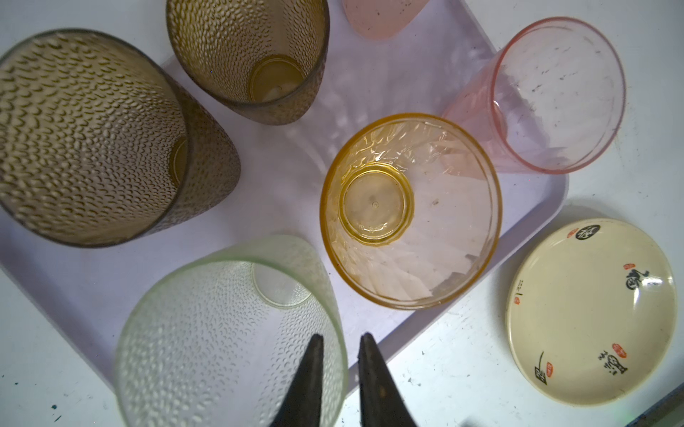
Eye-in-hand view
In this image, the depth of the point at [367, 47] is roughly 189 millimeters.
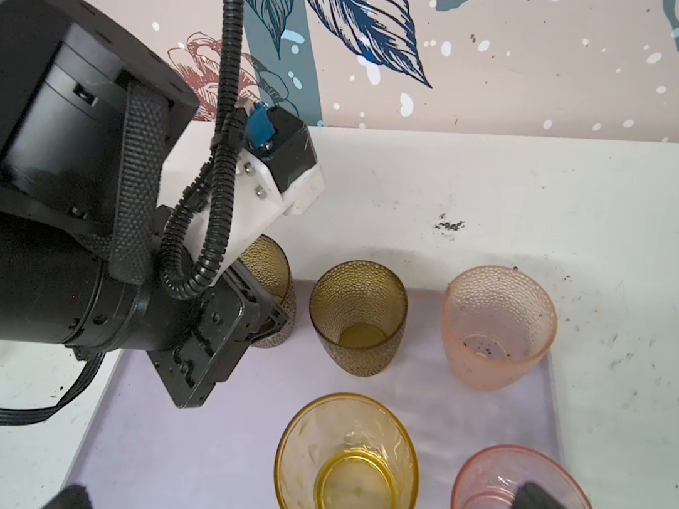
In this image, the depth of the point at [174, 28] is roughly 541 millimeters.
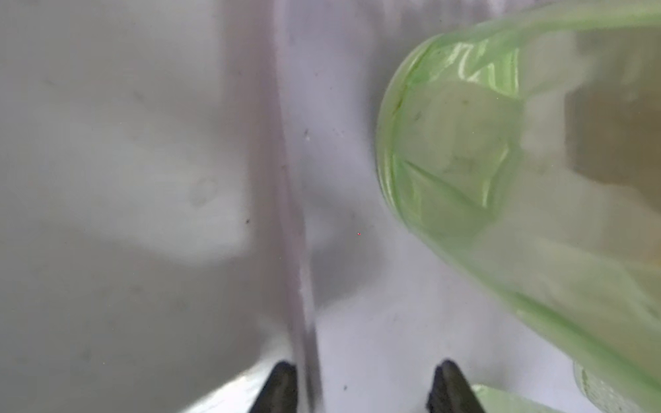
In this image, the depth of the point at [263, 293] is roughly 106 millimeters.
